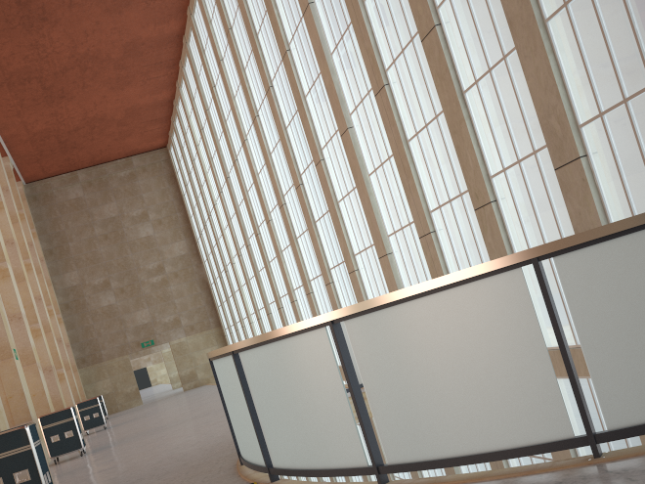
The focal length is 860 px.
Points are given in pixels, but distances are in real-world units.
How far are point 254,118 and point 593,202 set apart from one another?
21.6 metres

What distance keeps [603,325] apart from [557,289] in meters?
8.70

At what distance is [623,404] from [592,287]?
3.08 feet

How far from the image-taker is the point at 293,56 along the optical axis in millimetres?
26812

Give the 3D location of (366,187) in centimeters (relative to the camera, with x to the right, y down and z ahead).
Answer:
(116, -143, 2319)

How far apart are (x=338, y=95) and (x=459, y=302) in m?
16.6

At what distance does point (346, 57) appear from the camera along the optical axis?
73.6 feet

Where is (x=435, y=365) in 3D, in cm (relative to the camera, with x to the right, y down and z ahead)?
(99, 109, 764)

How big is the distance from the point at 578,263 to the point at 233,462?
26.6 ft

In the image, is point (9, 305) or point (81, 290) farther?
point (81, 290)

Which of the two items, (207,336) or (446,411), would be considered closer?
(446,411)

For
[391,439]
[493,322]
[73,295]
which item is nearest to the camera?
[493,322]

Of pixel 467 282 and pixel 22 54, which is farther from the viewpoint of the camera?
pixel 22 54

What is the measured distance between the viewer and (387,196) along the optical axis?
73.0 feet

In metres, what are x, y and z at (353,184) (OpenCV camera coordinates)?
(0.85, -1.60, 24.62)

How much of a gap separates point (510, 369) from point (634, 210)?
639cm

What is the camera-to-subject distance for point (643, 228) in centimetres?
677

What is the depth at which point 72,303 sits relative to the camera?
5991 cm

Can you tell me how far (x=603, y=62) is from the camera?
41.3 ft

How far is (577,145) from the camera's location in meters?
13.5

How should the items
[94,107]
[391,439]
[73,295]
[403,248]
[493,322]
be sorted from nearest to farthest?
[493,322] < [391,439] < [403,248] < [94,107] < [73,295]

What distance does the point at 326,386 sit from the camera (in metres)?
8.67

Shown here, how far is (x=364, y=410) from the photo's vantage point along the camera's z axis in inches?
328
